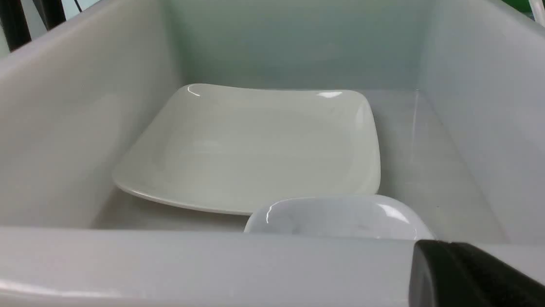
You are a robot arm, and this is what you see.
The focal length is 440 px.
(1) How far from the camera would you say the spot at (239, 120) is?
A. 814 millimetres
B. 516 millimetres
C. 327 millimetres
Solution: B
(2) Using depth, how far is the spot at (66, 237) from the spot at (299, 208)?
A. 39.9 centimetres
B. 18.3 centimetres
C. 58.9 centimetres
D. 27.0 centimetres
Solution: B
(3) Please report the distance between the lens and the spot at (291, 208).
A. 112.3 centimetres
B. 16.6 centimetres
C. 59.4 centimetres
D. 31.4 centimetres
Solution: D
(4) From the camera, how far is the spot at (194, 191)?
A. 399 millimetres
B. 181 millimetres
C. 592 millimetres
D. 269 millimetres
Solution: A
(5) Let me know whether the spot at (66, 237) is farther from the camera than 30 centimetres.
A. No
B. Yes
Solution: A
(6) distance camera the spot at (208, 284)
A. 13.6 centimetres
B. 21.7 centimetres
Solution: A
